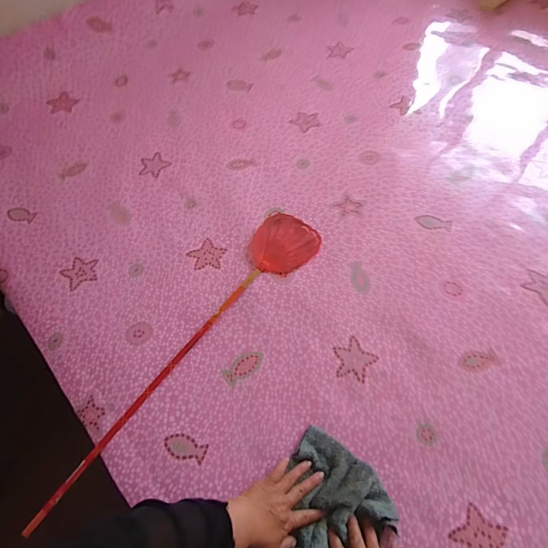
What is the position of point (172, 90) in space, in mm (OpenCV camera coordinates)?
(-289, -524, 1067)

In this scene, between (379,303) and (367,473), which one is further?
(379,303)

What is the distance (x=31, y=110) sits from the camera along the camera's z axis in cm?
102.3

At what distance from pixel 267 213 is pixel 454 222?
0.41 meters

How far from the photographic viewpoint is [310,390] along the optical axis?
650mm

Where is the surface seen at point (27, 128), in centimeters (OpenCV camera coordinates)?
(-66.2, -39.0, 100.2)

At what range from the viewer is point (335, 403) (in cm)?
63.8

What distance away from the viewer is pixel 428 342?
2.239 ft

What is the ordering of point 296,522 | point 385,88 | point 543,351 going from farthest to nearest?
point 385,88 > point 543,351 > point 296,522

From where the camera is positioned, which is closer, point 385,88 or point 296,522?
point 296,522

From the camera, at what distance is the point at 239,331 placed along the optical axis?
0.71 metres

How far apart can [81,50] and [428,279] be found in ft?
3.68

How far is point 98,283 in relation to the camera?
2.533 ft

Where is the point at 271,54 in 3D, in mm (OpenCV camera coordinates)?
(-7, -657, 1117)

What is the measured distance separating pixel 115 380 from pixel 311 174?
617 millimetres

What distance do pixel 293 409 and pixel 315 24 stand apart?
1161mm

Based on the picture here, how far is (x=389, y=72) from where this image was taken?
1057 millimetres

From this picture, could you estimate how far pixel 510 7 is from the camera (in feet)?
3.82

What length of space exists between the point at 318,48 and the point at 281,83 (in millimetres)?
191

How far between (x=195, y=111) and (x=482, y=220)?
77.7cm

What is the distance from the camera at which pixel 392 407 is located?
0.63 metres

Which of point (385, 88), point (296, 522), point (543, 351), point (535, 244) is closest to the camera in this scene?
point (296, 522)

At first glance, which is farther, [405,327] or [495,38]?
[495,38]
